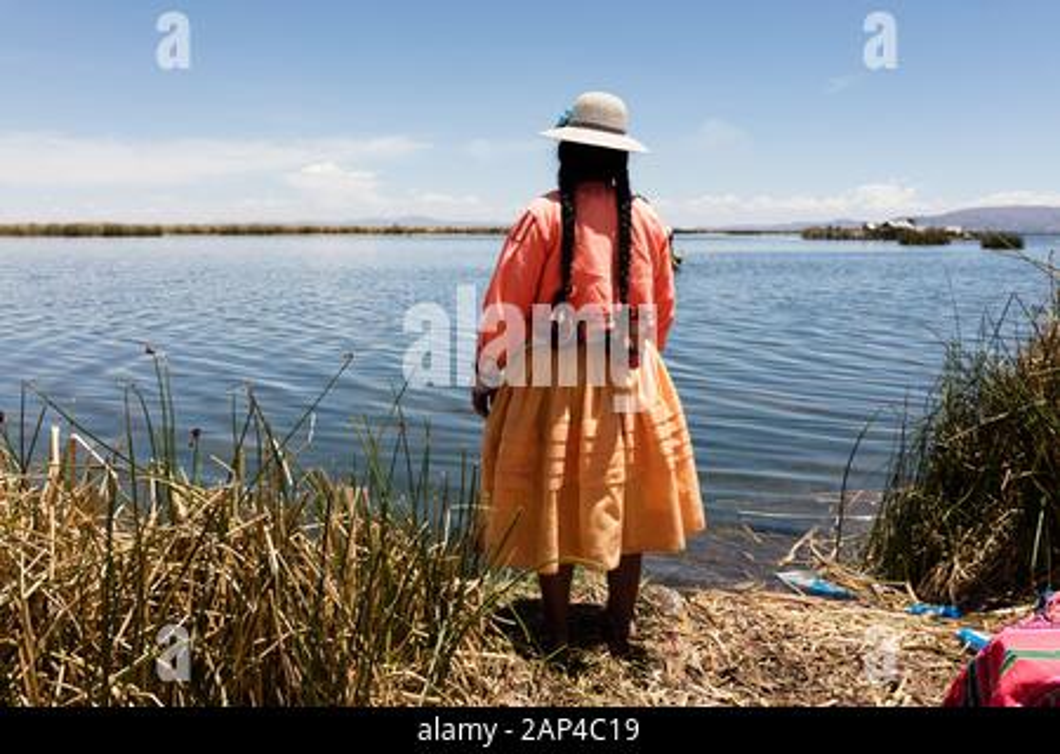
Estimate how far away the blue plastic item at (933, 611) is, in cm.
480.1
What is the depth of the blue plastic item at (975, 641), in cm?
418.0
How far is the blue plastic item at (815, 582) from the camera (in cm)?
559.6
